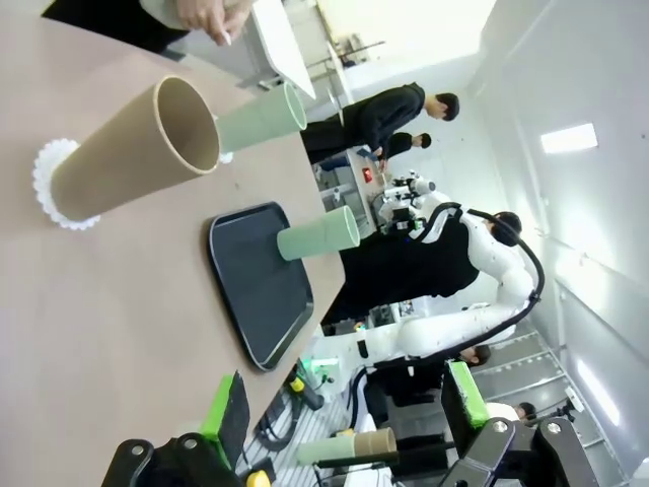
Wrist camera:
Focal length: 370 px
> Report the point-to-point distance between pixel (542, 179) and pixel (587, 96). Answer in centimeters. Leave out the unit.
136.5
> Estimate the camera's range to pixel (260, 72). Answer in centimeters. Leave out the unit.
133.9
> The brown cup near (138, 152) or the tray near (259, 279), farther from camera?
tray
